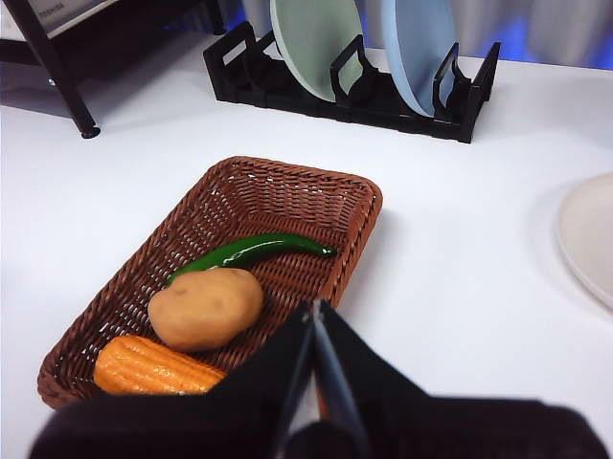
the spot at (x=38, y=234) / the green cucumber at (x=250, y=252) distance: 30 cm
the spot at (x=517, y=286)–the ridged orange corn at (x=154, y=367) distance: 33 cm
